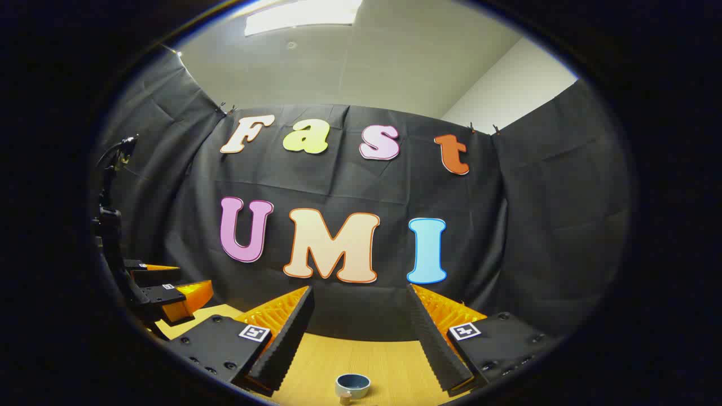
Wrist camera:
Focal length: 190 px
> Tell me if point column 235, row 212 is farther away than point column 473, row 207. (yes/no)
no
> Point column 463, row 219 or point column 377, row 329: which one is farther away from the camera?
point column 463, row 219
> what depth is point column 274, row 257 at
(in centimeters) Just the number.
63.3
> camera to point column 263, row 85 distance pls
(in centimeters) Just the number.
171.2
> how far between point column 463, row 219 and point column 377, row 329
(in centimeters) Just the number.
64.3
